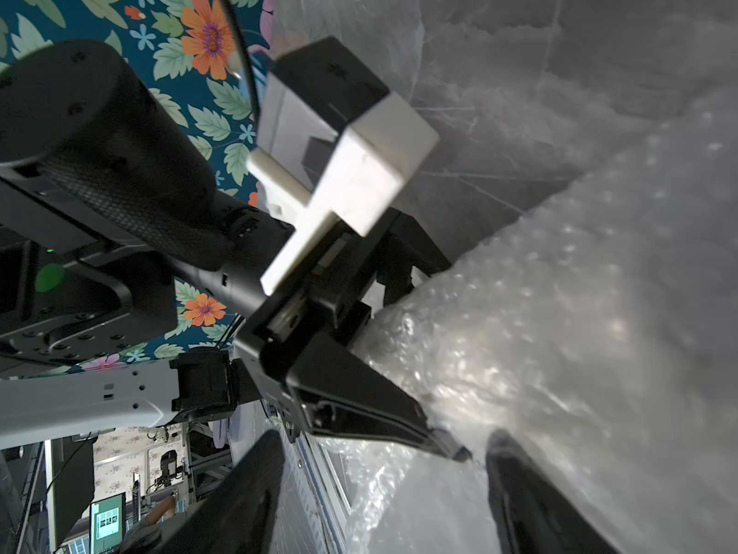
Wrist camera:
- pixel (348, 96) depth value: 8.6 cm
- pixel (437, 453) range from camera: 13.0 cm
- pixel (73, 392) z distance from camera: 33.8 cm
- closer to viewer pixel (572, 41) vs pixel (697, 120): pixel (697, 120)
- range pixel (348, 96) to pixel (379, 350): 10.0 cm
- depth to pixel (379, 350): 14.7 cm
